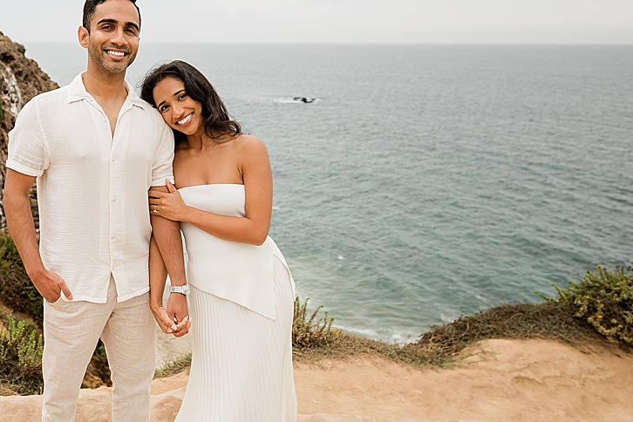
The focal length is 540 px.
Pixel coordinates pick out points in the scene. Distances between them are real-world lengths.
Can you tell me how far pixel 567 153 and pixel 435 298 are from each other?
2700cm

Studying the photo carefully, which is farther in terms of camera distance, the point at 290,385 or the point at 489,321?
the point at 489,321

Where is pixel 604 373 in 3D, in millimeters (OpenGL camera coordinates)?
(4060, -2393, -8907)

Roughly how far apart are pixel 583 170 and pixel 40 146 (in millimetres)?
38105

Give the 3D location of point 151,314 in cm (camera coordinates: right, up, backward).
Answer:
(-95, -59, -295)

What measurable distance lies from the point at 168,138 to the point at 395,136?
46.0 meters

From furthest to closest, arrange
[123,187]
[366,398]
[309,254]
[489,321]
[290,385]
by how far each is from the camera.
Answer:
[309,254], [489,321], [366,398], [290,385], [123,187]

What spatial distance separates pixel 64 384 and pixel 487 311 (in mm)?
8898

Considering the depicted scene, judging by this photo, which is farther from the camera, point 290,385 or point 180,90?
point 290,385

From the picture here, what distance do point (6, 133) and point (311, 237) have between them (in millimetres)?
13312

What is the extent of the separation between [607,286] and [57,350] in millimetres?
9514

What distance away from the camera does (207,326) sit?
3019 millimetres

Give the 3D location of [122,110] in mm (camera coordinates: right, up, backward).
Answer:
(-1020, 529, -2697)

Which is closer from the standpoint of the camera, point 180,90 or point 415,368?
point 180,90

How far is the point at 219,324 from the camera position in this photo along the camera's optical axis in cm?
302

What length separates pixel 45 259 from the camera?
2.64 m

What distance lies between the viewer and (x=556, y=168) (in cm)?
3698

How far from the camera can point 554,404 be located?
8.08m

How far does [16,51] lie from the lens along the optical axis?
28103 mm

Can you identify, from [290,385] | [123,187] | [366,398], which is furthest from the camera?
[366,398]

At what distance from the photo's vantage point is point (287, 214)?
26.8m

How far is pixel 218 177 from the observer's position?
2998mm

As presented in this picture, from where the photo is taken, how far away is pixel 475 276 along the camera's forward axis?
2086 centimetres
